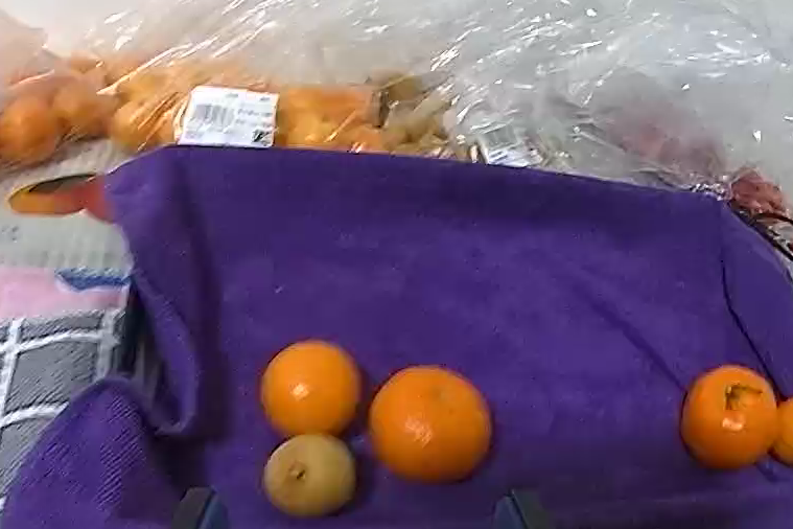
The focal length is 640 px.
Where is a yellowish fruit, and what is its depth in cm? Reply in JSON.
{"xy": [310, 472], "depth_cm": 18.8}
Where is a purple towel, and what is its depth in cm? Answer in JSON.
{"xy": [583, 297], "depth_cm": 30.9}
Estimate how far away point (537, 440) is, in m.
0.241
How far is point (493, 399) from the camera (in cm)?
25.2
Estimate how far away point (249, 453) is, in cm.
21.6
